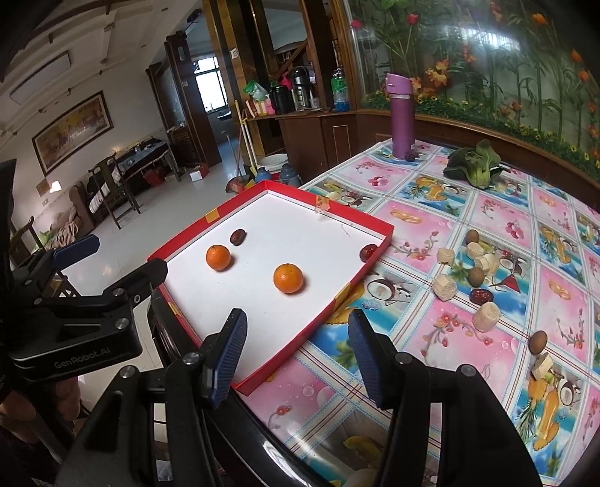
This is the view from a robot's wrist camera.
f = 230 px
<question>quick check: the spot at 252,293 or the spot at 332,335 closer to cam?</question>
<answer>The spot at 332,335.</answer>
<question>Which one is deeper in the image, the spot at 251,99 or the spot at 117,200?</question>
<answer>The spot at 117,200.</answer>
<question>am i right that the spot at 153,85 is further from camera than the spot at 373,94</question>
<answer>Yes.</answer>
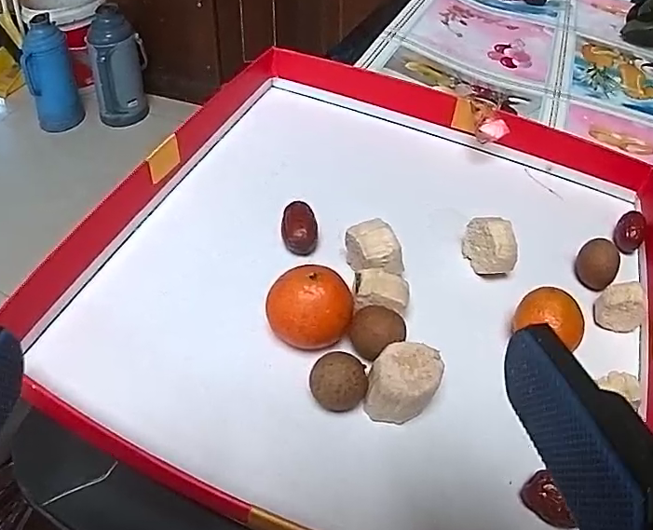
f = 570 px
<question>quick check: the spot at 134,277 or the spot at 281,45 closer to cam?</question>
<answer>The spot at 134,277.</answer>
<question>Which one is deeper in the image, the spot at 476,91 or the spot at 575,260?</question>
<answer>The spot at 476,91.</answer>
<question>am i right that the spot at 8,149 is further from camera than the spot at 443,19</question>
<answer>Yes.</answer>
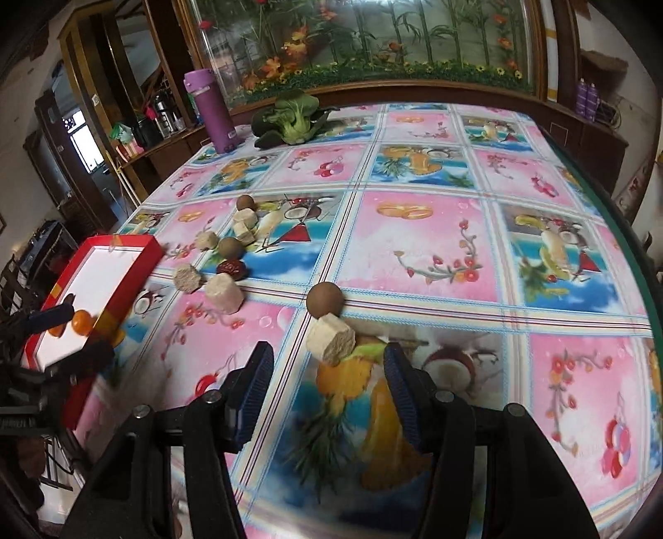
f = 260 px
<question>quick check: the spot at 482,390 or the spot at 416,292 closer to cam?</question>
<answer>The spot at 482,390.</answer>
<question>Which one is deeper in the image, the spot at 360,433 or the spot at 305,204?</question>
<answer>The spot at 305,204.</answer>
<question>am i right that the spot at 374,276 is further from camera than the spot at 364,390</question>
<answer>Yes.</answer>
